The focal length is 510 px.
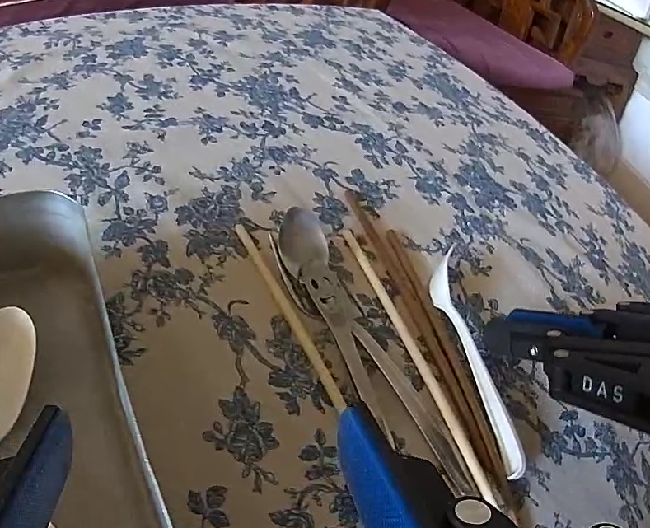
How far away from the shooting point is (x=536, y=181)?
44.5 centimetres

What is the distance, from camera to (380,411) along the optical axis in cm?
23.7

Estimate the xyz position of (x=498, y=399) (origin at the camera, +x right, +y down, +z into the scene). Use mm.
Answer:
(91, 67, 242)

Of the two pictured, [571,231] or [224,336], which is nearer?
[224,336]

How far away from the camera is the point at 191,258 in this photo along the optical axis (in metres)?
0.282

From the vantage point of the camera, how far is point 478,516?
2.93 inches

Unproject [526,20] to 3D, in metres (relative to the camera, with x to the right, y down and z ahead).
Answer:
(0.619, -0.692, 1.274)

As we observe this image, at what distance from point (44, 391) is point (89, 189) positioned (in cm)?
15.6

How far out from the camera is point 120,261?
0.267 meters

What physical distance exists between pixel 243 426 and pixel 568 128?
4.377ft

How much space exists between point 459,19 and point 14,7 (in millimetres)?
1103

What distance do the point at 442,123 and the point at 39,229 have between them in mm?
386

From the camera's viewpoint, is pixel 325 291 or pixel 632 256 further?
pixel 632 256

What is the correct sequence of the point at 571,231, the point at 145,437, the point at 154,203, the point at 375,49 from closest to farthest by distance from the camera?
1. the point at 145,437
2. the point at 154,203
3. the point at 571,231
4. the point at 375,49

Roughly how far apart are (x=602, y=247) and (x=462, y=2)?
1.373 m

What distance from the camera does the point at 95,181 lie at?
31.4cm

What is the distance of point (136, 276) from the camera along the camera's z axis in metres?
0.262

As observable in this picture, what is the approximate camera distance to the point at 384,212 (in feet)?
1.153

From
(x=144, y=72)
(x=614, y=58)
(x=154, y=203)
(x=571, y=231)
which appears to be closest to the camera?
(x=154, y=203)

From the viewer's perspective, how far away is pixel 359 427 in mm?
105

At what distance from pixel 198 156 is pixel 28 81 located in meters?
0.216

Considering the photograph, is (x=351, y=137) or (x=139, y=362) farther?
(x=351, y=137)

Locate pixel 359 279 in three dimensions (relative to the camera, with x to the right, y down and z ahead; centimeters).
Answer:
(2.1, 0.9, 29.9)
